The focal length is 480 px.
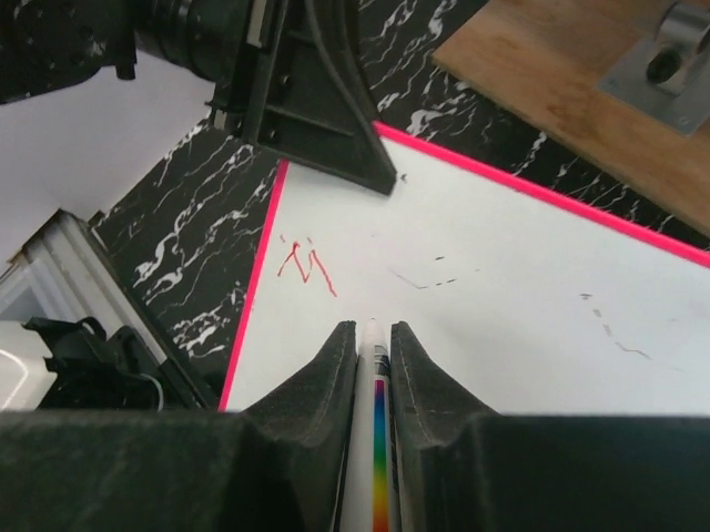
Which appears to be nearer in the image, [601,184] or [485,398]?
[485,398]

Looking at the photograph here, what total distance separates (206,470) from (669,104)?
51.4 cm

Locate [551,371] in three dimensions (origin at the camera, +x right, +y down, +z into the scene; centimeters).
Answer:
(10.1, 5.4, 24.0)

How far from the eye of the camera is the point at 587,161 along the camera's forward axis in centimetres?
44.1

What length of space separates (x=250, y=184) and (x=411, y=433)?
1.751ft

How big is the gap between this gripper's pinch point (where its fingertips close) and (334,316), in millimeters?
145

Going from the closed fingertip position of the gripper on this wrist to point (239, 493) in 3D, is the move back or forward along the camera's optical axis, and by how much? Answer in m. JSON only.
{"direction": "back", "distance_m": 0.112}

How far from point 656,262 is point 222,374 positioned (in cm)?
40.0

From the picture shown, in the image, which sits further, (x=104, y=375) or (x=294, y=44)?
(x=104, y=375)

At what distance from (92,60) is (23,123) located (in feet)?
1.311

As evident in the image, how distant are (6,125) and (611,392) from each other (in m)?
0.647

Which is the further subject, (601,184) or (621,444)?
(601,184)

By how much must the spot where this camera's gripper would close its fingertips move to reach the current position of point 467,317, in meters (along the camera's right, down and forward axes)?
(0.061, 0.009, 0.105)

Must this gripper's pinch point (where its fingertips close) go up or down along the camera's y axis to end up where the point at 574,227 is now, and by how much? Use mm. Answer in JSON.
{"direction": "up", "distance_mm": 37}

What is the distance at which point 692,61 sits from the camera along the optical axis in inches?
15.20

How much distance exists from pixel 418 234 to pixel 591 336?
10.1 centimetres

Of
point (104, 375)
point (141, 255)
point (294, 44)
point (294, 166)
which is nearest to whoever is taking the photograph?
point (294, 44)

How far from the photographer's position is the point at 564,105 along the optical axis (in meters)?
0.460

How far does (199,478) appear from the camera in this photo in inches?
1.26

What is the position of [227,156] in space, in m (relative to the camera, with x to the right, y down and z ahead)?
(-0.155, -0.134, 0.599)

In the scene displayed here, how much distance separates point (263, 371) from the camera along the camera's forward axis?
0.327m

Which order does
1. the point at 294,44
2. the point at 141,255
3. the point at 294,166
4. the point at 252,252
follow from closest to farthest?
the point at 294,44, the point at 294,166, the point at 252,252, the point at 141,255

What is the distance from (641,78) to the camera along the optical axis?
43.9 centimetres

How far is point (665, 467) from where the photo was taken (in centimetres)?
3.1

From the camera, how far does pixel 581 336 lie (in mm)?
230

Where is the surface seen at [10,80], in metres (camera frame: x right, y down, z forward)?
(-0.163, -0.088, 0.235)

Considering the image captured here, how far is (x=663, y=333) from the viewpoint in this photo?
213 mm
